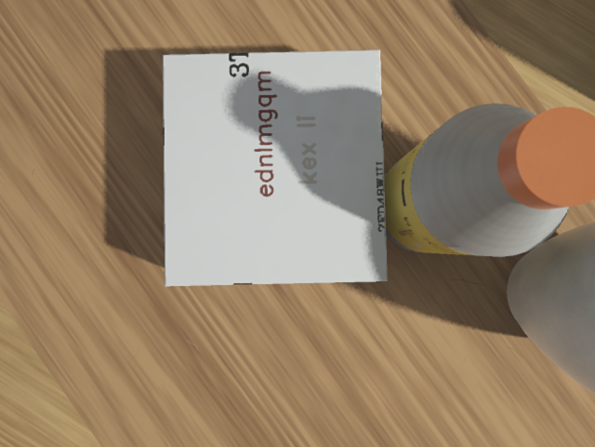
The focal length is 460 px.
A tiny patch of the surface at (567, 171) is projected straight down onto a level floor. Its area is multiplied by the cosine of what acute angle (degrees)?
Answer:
Around 0°
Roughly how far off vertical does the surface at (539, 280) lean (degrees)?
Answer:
Around 7°
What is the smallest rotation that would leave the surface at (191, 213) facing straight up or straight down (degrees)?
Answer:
Around 0°
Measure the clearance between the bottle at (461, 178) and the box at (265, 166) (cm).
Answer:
Around 0.4 cm
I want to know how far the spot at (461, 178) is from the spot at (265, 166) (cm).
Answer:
Around 10.7 cm
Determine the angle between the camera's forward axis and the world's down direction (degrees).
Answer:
Around 3°
